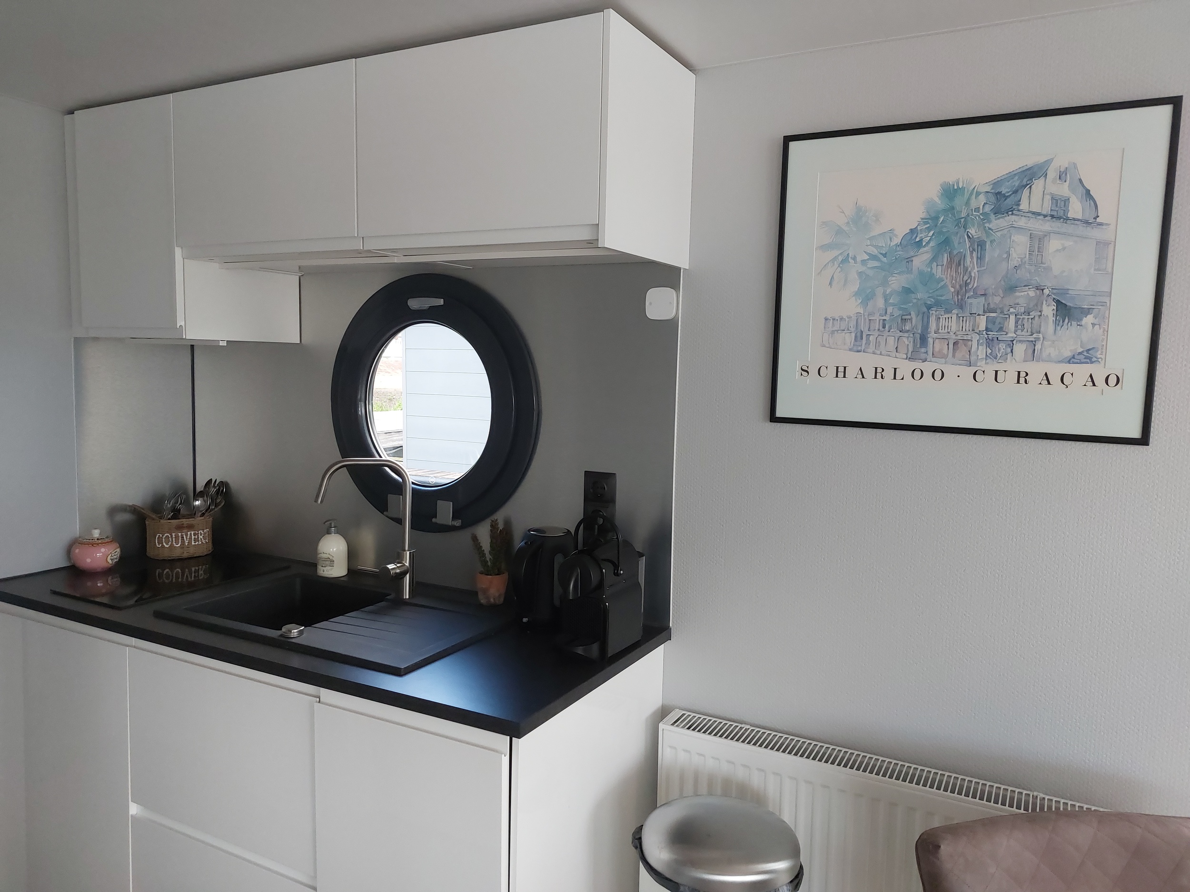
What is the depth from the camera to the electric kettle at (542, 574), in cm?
197.3
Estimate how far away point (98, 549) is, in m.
2.304
